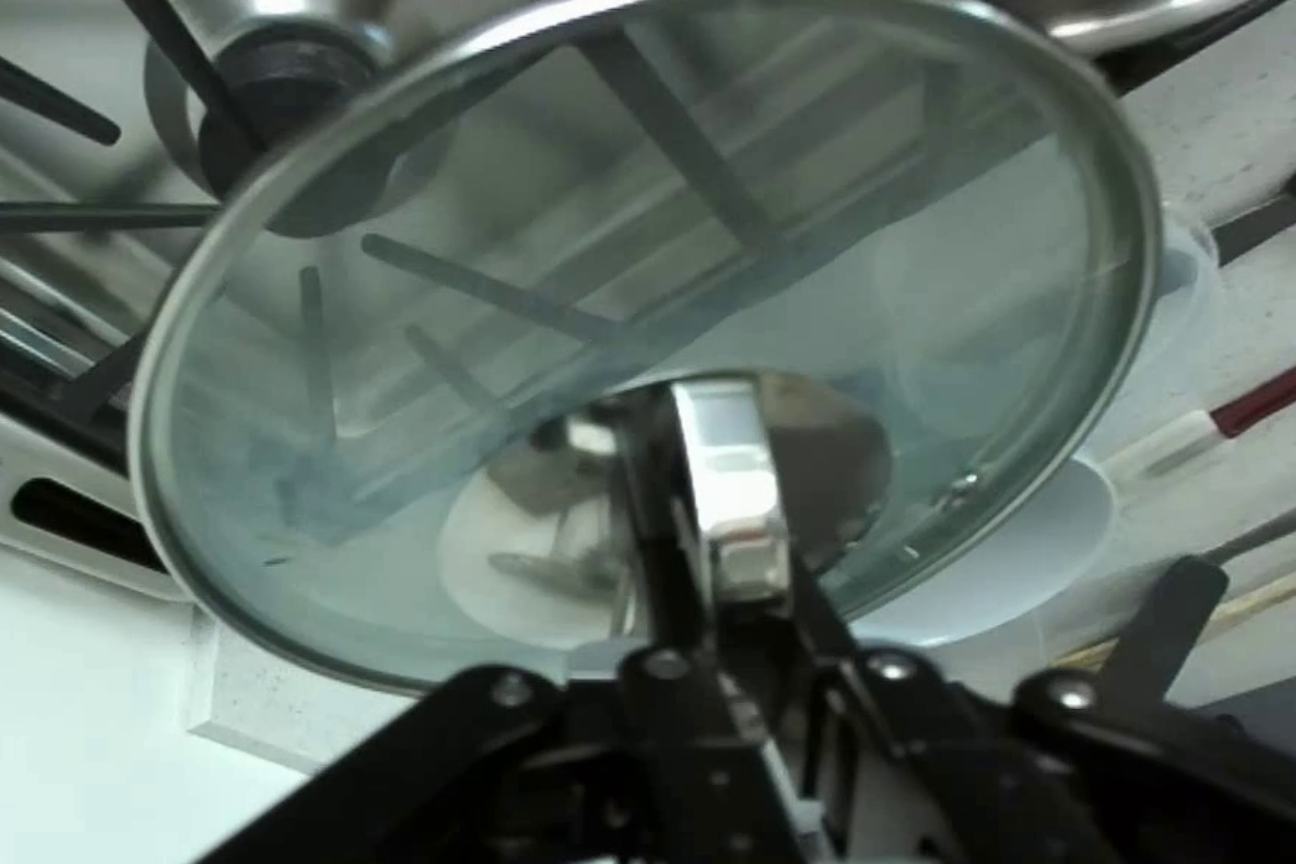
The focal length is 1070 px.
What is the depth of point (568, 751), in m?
0.12
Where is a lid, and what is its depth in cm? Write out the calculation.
Pixel: (795, 174)
Opposite edges: (132, 419), (1157, 213)
Apparent size = √((1157 − 132)² + (419 − 213)²) = 1045 px
Physical size ≈ 16.4 cm
Depth = focal length × physical size / apparent size = 1070 × 16.4 / 1045 = 16.8 cm
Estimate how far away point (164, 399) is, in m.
0.16
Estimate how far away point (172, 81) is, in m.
0.38
